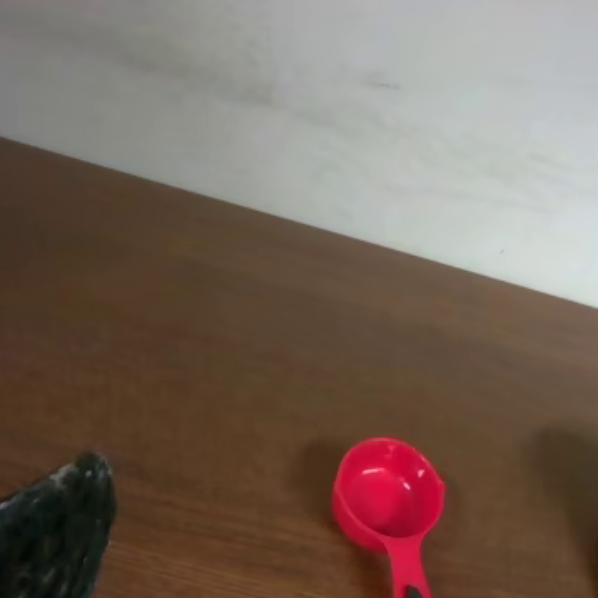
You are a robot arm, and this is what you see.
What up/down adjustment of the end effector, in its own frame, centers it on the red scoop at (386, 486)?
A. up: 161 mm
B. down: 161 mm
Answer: B.
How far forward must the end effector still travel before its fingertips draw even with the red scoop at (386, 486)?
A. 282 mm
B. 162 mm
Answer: B.
